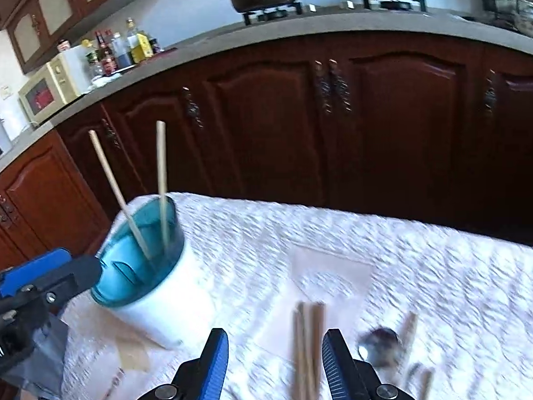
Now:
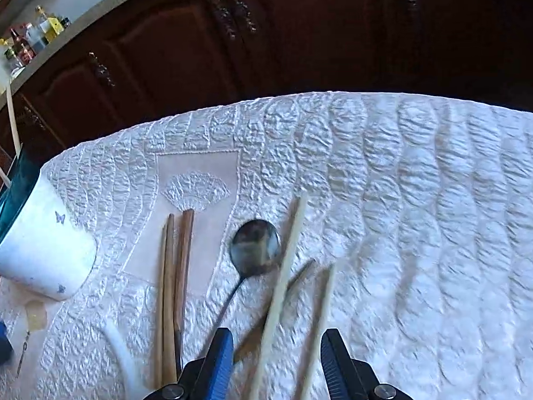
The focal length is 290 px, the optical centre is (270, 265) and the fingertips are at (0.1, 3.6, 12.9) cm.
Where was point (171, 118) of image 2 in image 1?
[308, 211]
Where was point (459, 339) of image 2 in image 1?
out of view
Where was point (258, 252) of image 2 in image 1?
[387, 354]
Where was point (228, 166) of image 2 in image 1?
[360, 275]
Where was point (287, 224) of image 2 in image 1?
[403, 333]
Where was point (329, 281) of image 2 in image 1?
[430, 380]
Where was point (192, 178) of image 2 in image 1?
[325, 275]
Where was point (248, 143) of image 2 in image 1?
[380, 260]
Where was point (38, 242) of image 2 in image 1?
[174, 302]
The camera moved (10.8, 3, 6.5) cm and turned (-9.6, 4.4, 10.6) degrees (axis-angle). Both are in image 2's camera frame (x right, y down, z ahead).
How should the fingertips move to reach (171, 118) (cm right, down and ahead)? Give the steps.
In image 1: (308, 211)
Lens distortion: too large to triangulate
Depth ≈ 26.8 cm
Right of the camera ≈ -10.5 cm
Down from the camera ≈ -15.7 cm
From the fingertips = (right, down, depth) - fingertips = (-10.5, -15.7, 26.8) - (0.1, 3.6, 12.9) = (-10.6, -19.3, 13.9) cm
Would the fingertips close on that exact spot? no
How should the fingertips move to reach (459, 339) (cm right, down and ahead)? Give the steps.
In image 1: out of view, so can't triangulate
Depth ≈ 14.5 cm
Right of the camera ≈ 11.6 cm
Down from the camera ≈ 4.5 cm
From the fingertips = (right, down, depth) - fingertips = (11.6, 4.5, 14.5) - (0.1, 3.6, 12.9) = (11.5, 0.9, 1.6) cm
Would the fingertips close on that exact spot? no
